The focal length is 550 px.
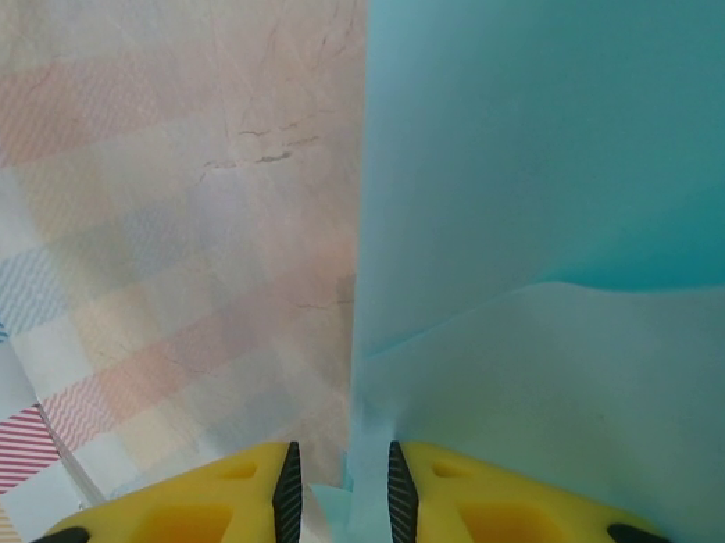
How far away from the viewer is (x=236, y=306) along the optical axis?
0.120 metres

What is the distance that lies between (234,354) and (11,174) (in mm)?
165

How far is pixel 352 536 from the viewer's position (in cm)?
12.1

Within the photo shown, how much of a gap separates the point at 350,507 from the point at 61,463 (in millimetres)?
666

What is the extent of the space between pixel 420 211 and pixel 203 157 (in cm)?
5.2

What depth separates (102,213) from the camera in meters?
0.160

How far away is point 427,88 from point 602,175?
2.1 centimetres

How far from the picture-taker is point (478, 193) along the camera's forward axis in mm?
63

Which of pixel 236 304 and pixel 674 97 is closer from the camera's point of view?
pixel 674 97

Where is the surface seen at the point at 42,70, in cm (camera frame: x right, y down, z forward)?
(-9.0, -5.7, 14.7)

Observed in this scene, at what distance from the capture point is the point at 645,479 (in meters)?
0.063

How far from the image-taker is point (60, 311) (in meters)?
0.272

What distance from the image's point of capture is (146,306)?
0.547ft

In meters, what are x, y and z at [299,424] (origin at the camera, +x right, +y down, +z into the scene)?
(-0.014, 0.034, 0.122)

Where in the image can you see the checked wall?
[25,277]

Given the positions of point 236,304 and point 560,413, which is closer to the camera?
point 560,413

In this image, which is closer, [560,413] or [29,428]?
[560,413]

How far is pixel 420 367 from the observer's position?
8.3cm
